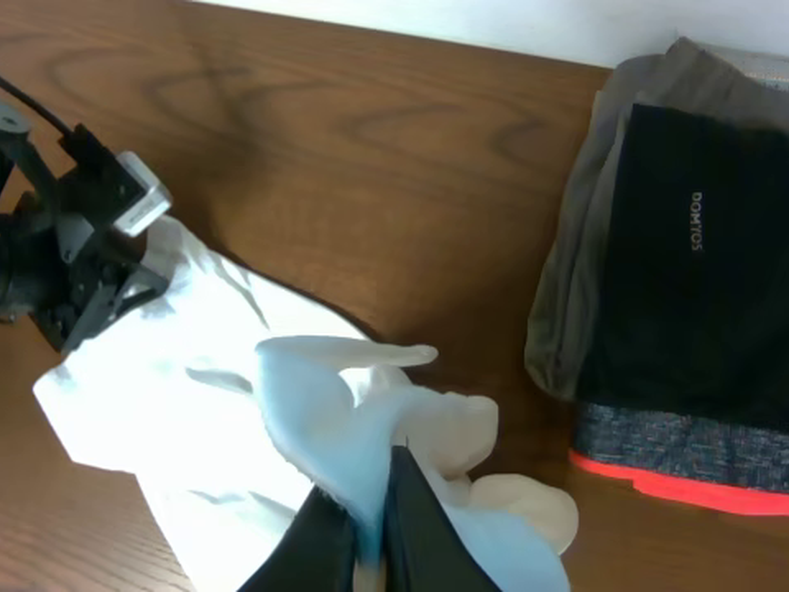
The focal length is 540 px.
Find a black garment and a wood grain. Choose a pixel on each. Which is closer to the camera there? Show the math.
Black garment: at (750, 321), depth ~ 33.4 cm
Wood grain: at (360, 153), depth ~ 46.9 cm
Depths: 33.4 < 46.9
Closer to the camera: black garment
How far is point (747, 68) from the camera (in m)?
0.392
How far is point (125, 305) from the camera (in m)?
0.391
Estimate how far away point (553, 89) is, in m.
0.467
